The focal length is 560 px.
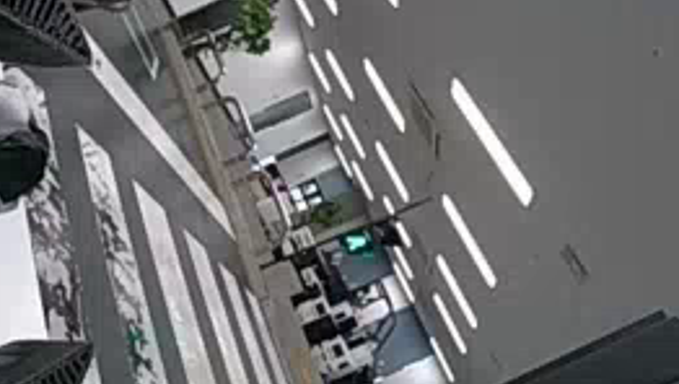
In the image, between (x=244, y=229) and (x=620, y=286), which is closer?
(x=620, y=286)

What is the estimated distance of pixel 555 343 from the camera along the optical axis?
5.53 metres

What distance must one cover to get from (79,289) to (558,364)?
1903mm

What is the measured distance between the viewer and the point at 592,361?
62.52 inches

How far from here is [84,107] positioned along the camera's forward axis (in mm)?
3507

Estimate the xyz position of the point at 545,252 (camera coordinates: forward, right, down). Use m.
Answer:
(4.865, 1.708, 0.513)

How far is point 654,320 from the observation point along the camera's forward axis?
5.344 feet

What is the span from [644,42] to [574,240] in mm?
1892

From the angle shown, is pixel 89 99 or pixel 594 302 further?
pixel 594 302

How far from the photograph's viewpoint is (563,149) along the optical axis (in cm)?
378.8

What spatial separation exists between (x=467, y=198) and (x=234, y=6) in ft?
13.46

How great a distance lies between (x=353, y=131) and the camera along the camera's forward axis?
7.72 meters

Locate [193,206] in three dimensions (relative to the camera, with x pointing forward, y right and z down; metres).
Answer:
(5.490, -1.461, 0.144)

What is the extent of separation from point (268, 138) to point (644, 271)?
548.2cm

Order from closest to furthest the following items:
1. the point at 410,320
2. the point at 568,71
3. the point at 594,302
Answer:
the point at 568,71, the point at 594,302, the point at 410,320

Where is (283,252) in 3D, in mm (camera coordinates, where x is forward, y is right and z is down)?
(7744, -785, 845)

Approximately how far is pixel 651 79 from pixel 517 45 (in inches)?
47.91

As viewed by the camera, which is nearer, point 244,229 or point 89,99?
point 89,99

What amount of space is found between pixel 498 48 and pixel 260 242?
455.0 cm

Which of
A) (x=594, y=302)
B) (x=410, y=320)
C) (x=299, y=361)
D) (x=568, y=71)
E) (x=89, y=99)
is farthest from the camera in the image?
(x=410, y=320)

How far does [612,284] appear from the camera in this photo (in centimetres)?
391.5

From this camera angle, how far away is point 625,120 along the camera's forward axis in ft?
9.98

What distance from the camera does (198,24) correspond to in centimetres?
775.0
